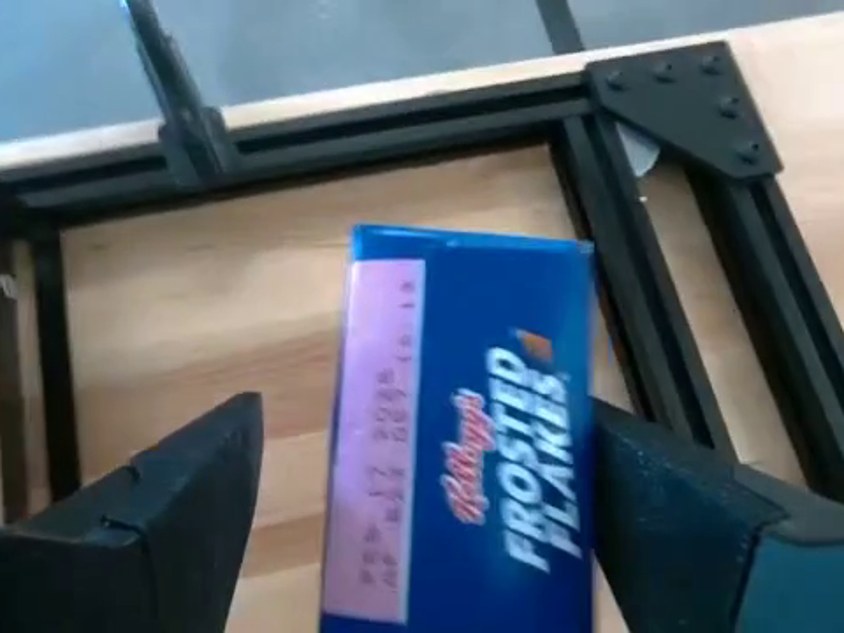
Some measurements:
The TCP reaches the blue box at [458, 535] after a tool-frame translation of 0.3 cm to the right, 0.4 cm down and 2.8 cm back.
